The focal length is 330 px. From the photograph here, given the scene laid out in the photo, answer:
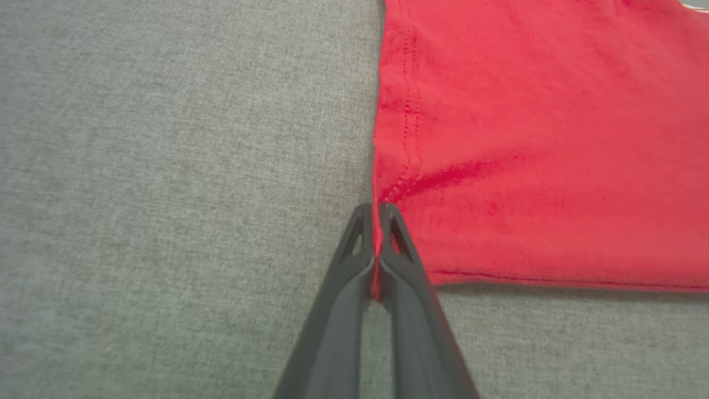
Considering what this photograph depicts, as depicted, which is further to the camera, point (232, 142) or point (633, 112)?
point (633, 112)

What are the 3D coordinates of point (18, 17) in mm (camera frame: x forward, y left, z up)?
(138, 149, 80)

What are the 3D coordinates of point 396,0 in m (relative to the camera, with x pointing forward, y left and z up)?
(0.182, -0.024, 0.114)

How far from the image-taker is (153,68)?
0.435ft

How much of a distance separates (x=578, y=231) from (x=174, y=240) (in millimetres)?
149

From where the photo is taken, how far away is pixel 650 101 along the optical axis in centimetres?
17.1

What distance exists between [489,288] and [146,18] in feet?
0.61

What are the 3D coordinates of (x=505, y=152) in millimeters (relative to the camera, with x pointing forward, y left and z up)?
(137, -65, 21)

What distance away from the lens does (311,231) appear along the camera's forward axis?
11.2cm

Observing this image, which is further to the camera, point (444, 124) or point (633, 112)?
point (633, 112)

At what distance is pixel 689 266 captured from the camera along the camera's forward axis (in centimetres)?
12.5

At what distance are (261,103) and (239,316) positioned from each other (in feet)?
0.27

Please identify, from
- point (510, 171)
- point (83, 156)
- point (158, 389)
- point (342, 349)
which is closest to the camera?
point (342, 349)

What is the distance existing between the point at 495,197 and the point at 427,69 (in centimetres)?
7.2

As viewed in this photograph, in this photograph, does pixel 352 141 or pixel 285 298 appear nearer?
pixel 285 298

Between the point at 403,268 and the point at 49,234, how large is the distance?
0.11 meters

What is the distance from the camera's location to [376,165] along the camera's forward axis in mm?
120

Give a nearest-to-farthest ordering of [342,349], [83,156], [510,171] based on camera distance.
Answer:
[342,349]
[83,156]
[510,171]

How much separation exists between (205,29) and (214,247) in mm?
106

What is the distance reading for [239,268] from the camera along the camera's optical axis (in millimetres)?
104

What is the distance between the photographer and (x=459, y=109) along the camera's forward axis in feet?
0.48

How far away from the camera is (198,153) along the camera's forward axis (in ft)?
0.39

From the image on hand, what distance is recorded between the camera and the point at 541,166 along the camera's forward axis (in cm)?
13.7
